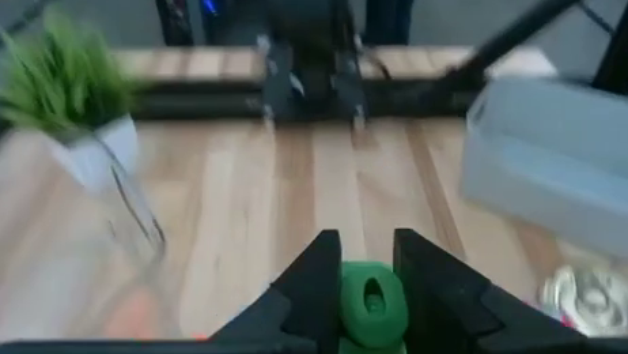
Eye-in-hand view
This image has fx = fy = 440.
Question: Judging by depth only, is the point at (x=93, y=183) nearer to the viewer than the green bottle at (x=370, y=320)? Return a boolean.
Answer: False

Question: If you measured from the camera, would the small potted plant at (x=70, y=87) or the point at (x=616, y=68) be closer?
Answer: The small potted plant at (x=70, y=87), it seems.

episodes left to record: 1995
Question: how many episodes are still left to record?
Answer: There are 1995 episodes left to record.

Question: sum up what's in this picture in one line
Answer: A blurry wrist-camera view of a black gripper holding something green above a wooden table, with a plant and a pale bin nearby.

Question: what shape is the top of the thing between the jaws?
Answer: rounded, with a small dark opening

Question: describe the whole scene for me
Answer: A black gripper is holding a green object with a rounded top over a striped wooden tabletop. A potted plant in a white pot sits on the left, and a pale grey bin is on the right. Black bars and mounting hardware run along the back, and the image is blurry.

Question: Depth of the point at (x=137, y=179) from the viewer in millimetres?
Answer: Close to 462 mm.

